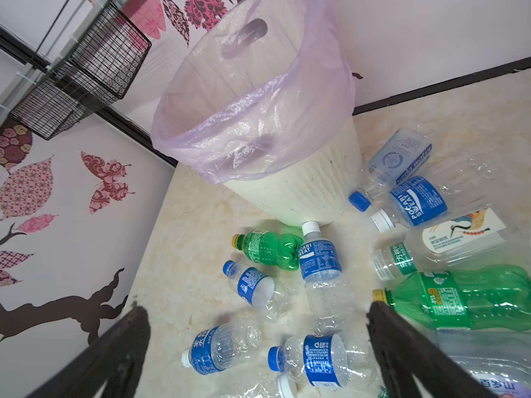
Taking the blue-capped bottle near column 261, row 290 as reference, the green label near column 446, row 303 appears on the right side in the photo.
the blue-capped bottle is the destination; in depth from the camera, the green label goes farther
